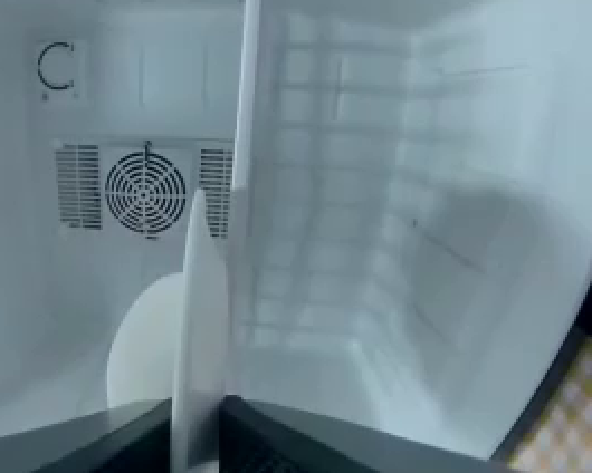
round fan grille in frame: Yes.
